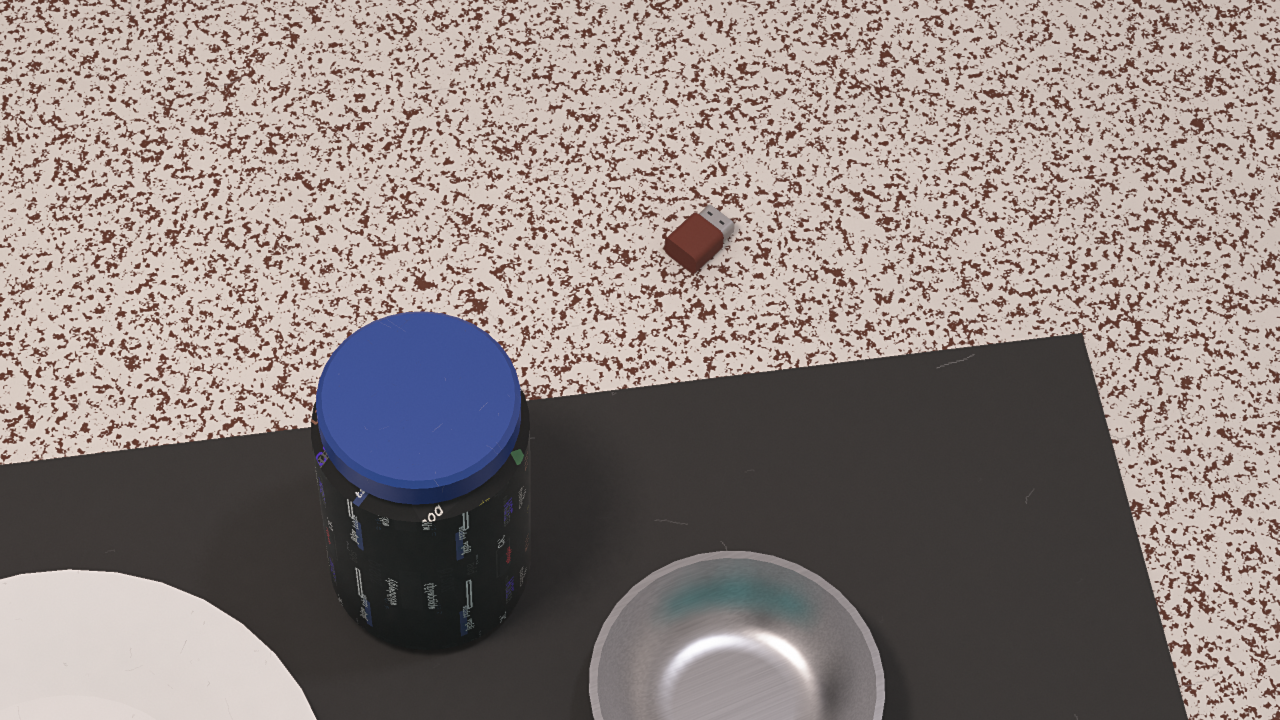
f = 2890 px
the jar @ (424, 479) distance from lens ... 956 millimetres.
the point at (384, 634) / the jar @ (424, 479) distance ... 117 millimetres.
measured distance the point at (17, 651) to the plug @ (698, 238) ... 309 millimetres.
